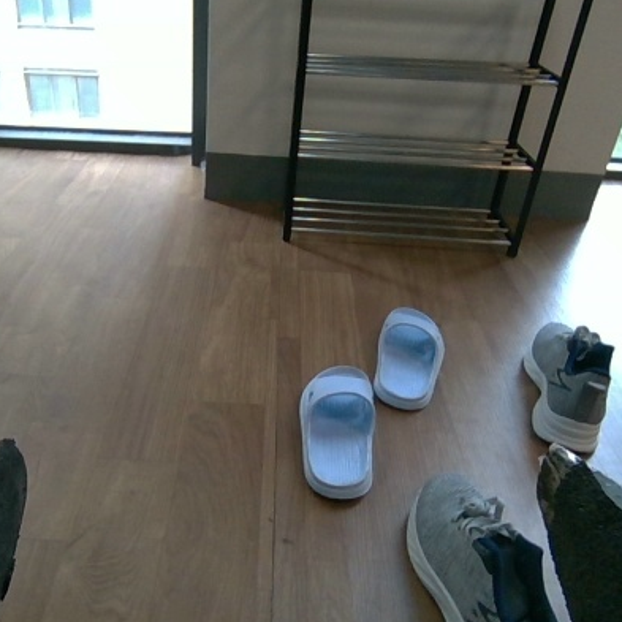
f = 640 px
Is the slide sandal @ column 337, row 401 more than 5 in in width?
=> nope
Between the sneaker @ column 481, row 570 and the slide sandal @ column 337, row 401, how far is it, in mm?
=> Best guess: 269 mm.
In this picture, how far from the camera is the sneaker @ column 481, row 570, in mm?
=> 563 mm from the camera.
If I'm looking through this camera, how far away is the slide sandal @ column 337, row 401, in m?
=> I'd estimate 0.782 m.
